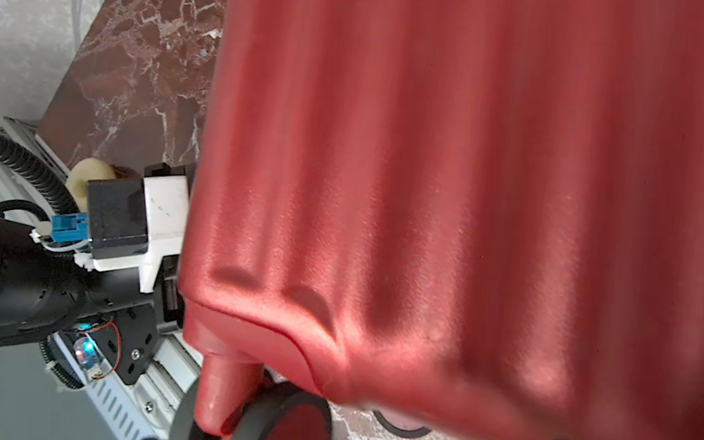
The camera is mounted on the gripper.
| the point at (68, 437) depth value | 52.8 centimeters |
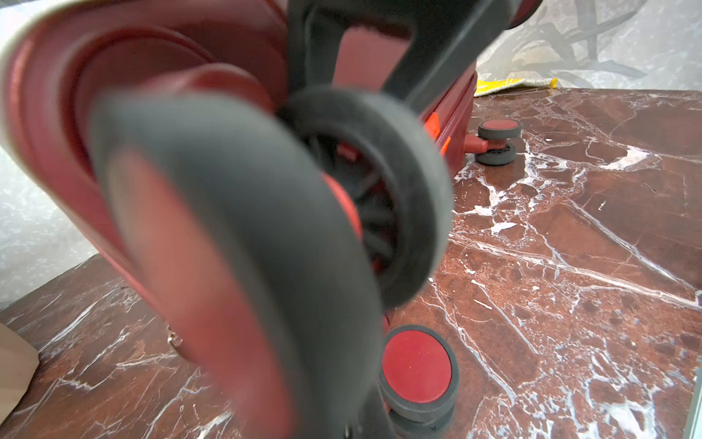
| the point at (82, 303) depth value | 39.0 centimeters |
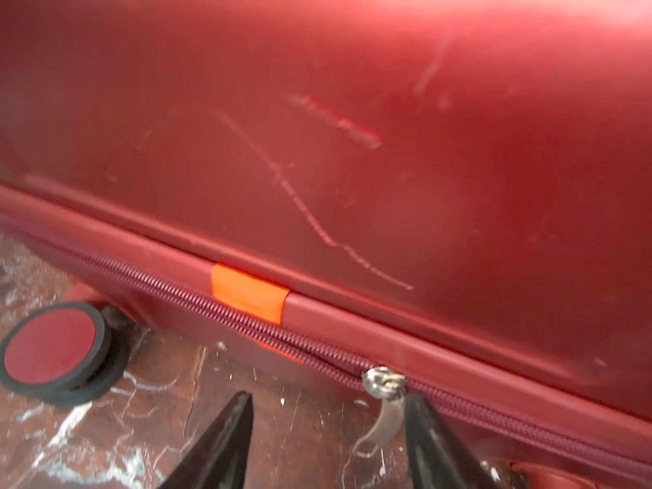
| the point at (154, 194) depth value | 8.5 centimeters |
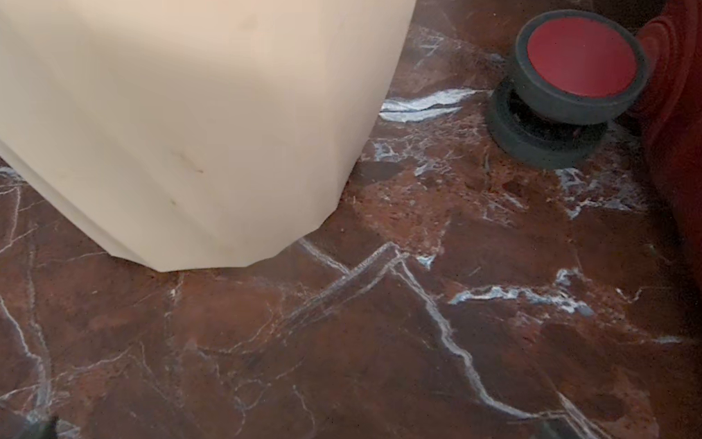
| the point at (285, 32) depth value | 10.0 centimeters |
